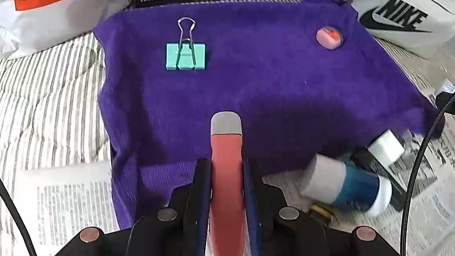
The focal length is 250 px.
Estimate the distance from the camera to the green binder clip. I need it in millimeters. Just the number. 264
